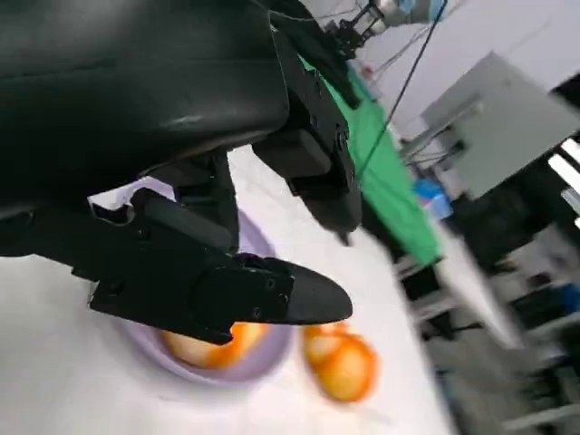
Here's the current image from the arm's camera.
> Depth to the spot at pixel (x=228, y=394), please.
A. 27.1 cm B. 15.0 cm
A. 27.1 cm
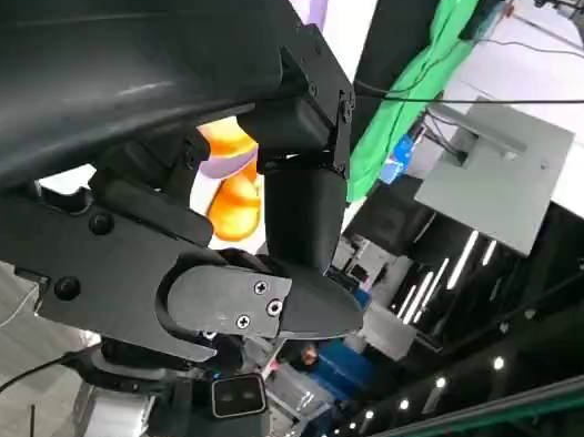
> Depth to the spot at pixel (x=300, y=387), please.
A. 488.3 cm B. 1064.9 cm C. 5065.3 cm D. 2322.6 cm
A. 488.3 cm
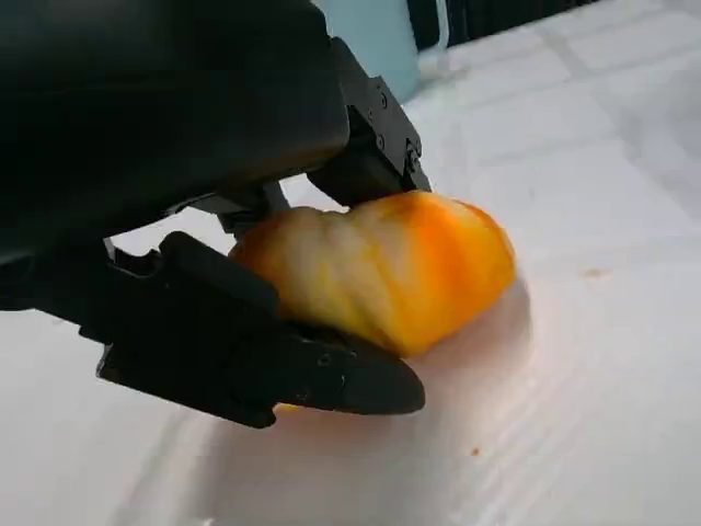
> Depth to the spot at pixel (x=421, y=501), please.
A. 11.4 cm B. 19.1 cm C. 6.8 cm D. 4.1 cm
A. 11.4 cm
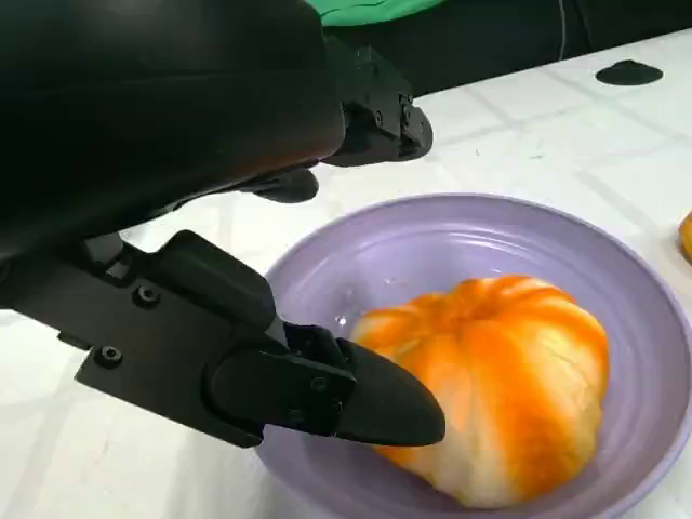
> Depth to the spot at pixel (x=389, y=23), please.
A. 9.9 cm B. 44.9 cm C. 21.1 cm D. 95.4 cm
B. 44.9 cm
